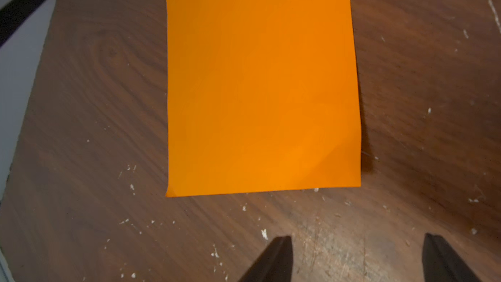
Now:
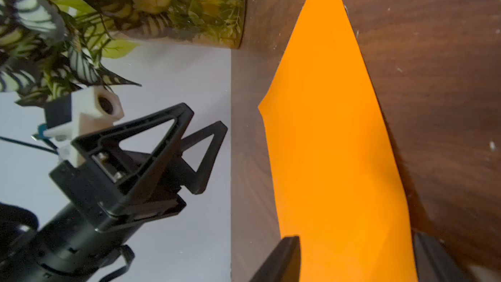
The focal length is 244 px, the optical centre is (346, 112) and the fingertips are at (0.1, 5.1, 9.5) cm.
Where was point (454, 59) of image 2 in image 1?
[426, 52]
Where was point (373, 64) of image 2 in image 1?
[360, 22]
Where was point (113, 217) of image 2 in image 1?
out of view
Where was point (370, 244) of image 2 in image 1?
[311, 156]
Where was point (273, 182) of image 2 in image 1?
[169, 82]
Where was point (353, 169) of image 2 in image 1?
[311, 97]
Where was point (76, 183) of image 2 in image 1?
out of view
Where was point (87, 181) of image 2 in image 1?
out of view
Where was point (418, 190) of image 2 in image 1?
[368, 124]
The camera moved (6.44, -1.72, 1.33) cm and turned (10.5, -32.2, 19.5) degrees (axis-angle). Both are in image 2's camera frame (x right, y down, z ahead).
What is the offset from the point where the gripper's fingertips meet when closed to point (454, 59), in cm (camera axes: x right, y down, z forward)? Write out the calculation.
Match in image 1: (426, 52)
Lens distortion: small
Corrected for the turn = (426, 52) rotated by (-10.5, 32.2, -19.5) degrees = (593, 22)
Shift in x = 593 − 454 = 139 px
Pixels from centre = 593 − 346 = 247 px
Depth = (focal length × move right − pixels from centre × move ahead) ÷ shift = (244 × 6.44 − 247 × 1.33) ÷ 139 = (1571.36 − 328.51) ÷ 139 = 1242.85 ÷ 139 = 8.9 cm
Right of the camera = (x − centre x) × depth ÷ focal length = (454 − 346) × 8.9 ÷ 244 = 3.9 cm
Down from the camera = (y − centre y) × depth ÷ focal length = (59 − 112) × 8.9 ÷ 244 = -1.9 cm
From the fingertips = (right, down, depth) − fingertips = (3.9, -1.9, 8.9) − (0.1, 5.1, 9.5) = (3.8, -7.0, -0.6) cm
Between the fingers? no
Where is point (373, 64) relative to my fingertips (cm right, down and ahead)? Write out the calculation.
Match in image 1: (360, 22)
Lens distortion: small
Corrected for the turn = (360, 22) rotated by (-10.5, 32.2, -19.5) degrees = (481, 35)
Shift in x = 481 − 373 = 108 px
Pixels from centre = 481 − 346 = 135 px
Depth = (focal length × move right − pixels from centre × move ahead) ÷ shift = (244 × 6.44 − 135 × 1.33) ÷ 108 = (1571.36 − 179.55) ÷ 108 = 1391.81 ÷ 108 = 12.9 cm
Right of the camera = (x − centre x) × depth ÷ focal length = (373 − 346) × 12.9 ÷ 244 = 1.4 cm
Down from the camera = (y − centre y) × depth ÷ focal length = (64 − 112) × 12.9 ÷ 244 = -2.5 cm
From the fingertips = (right, down, depth) − fingertips = (1.4, -2.5, 12.9) − (0.1, 5.1, 9.5) = (1.3, -7.6, 3.4) cm
Between the fingers? no
